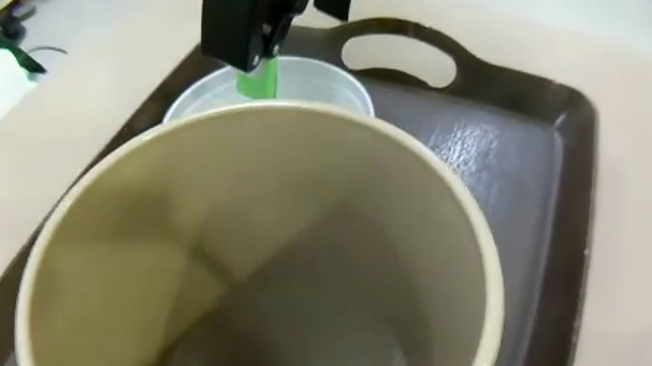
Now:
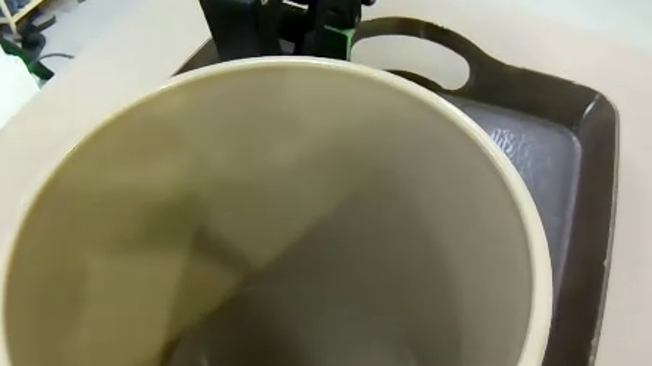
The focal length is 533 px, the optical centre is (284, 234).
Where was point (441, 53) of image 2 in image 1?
[428, 52]
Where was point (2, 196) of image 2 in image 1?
[2, 189]
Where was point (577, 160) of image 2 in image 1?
[559, 155]
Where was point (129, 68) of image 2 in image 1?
[124, 63]
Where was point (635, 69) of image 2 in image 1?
[614, 68]
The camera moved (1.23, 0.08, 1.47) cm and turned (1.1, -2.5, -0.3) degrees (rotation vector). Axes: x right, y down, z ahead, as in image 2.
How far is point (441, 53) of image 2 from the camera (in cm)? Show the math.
In image 1: (428, 52)
Lens distortion: too large to triangulate
Estimated depth ≈ 35.1 cm
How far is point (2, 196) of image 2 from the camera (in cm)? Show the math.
In image 1: (2, 189)
Lens distortion: too large to triangulate
Estimated depth ≈ 34.8 cm
